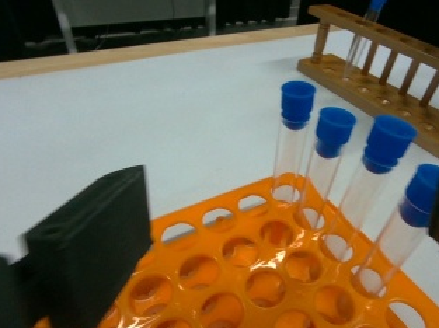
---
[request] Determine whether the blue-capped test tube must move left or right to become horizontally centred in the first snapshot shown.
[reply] left
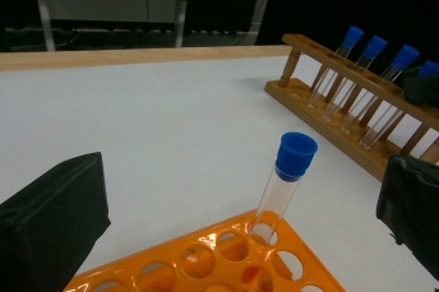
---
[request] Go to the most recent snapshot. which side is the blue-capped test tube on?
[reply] right
